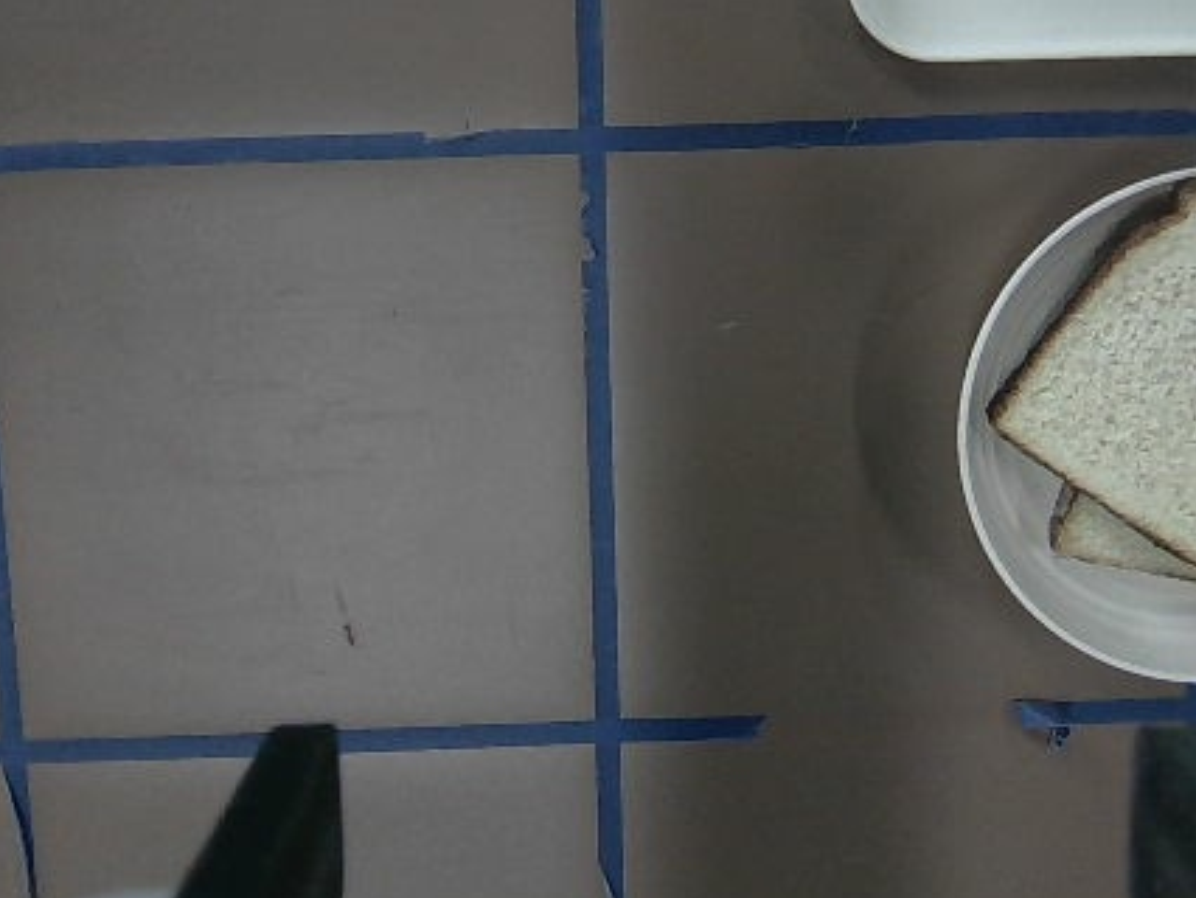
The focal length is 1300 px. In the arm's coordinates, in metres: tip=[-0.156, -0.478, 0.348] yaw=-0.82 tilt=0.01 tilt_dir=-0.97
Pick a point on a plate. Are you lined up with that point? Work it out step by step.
Plate: pixel (1144, 624)
Where the gripper would land: (646, 339)
Offset right in the image ≈ 0.198 m
Offset up in the image ≈ -0.116 m
Image right, in the arm's axes = (cos(yaw), sin(yaw)) = (cos(-0.82), sin(-0.82)) = (0.682, -0.731)
Image up, in the arm's axes = (-sin(yaw), cos(yaw)) = (0.731, 0.682)
Move = offset right · image right + offset up · image up = 0.198 · (0.682, -0.731) + (-0.116) · (0.731, 0.682) = (0.050, -0.224) m
New position = tip + move = (-0.156, -0.478) + (0.050, -0.224) = (-0.106, -0.702) m
Length of the move = √(0.050² + (-0.224)²) = 0.230 m
Lined up (within 0.02 m)? 0.230 ≥ 0.02, so no
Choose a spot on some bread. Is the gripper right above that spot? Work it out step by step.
Bread: pixel (1188, 391)
Where the gripper would land: (646, 339)
Offset right in the image ≈ 0.203 m
Offset up in the image ≈ -0.017 m
Image right, in the arm's axes = (cos(yaw), sin(yaw)) = (cos(-0.82), sin(-0.82)) = (0.682, -0.731)
Image up, in the arm's axes = (-sin(yaw), cos(yaw)) = (0.731, 0.682)
Move = offset right · image right + offset up · image up = 0.203 · (0.682, -0.731) + (-0.017) · (0.731, 0.682) = (0.126, -0.160) m
New position = tip + move = (-0.156, -0.478) + (0.126, -0.160) = (-0.030, -0.638) m
Length of the move = √(0.126² + (-0.160)²) = 0.204 m
Lined up (within 0.02 m)? 0.204 ≥ 0.02, so no
